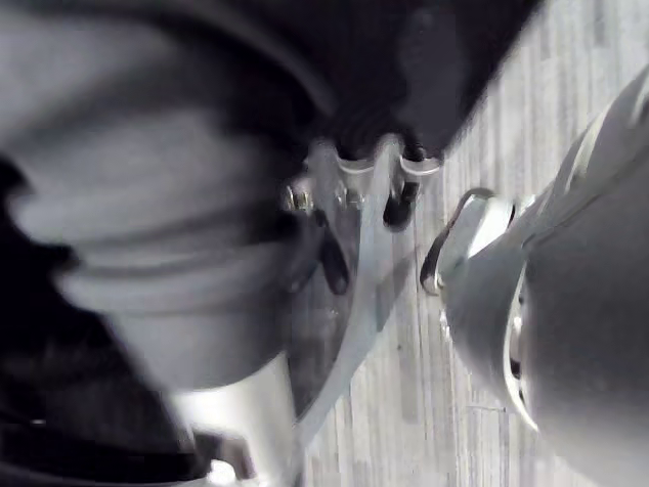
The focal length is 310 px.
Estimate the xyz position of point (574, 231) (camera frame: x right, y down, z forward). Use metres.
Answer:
(0.080, -0.004, 0.102)

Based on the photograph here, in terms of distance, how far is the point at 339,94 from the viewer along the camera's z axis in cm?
6.4

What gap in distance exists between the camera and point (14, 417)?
8.7 centimetres

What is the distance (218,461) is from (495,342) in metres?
0.124

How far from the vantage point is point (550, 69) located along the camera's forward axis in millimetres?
499

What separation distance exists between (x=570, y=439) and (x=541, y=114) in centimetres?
55.6

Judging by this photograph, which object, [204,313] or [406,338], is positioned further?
[406,338]

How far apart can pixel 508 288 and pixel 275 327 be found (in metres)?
0.108

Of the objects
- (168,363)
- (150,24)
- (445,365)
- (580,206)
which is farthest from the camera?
(445,365)

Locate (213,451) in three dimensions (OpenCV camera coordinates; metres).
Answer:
(-0.030, 0.056, 0.081)

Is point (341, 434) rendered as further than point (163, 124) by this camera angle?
Yes

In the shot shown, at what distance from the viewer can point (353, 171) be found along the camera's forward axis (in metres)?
0.088

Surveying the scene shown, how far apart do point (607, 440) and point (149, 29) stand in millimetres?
141

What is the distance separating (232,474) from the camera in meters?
0.083

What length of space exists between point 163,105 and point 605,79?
0.655 metres

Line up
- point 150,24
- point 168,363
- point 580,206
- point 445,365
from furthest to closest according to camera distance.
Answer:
point 445,365, point 580,206, point 168,363, point 150,24

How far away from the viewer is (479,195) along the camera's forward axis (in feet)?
1.716

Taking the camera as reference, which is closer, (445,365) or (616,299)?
(616,299)

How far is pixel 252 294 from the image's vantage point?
68 mm

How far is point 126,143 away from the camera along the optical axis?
6.5cm

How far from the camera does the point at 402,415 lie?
595 mm

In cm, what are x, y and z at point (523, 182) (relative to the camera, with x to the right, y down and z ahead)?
(32.5, -9.9, 51.9)
